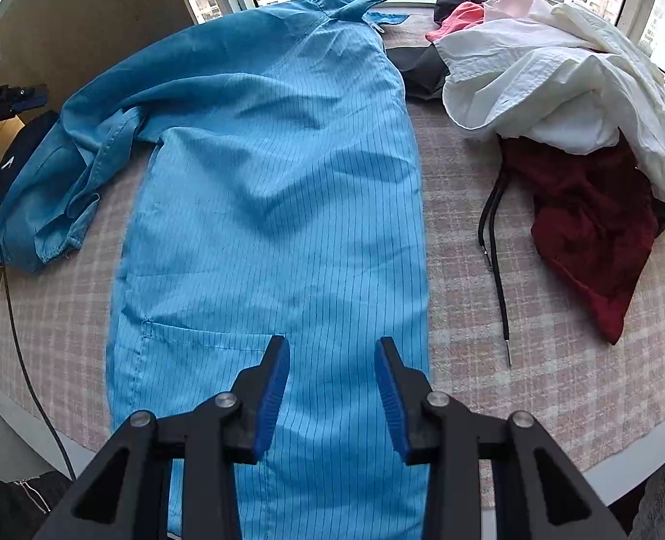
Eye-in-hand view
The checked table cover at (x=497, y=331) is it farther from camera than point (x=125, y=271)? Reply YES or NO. NO
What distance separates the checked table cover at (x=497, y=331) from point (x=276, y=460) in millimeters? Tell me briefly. approx 179 millimetres
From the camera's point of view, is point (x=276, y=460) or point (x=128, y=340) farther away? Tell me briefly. Point (x=128, y=340), it's more distant.
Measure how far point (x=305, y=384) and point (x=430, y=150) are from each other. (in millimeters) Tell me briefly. It's about 222 millimetres.
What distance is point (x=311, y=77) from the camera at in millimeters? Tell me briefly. 277 millimetres or so.
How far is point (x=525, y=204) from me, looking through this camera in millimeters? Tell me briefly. Roughly 212 millimetres.
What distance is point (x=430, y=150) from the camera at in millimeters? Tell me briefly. Estimated at 243 millimetres.
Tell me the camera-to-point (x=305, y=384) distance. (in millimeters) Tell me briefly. That's 180 millimetres.
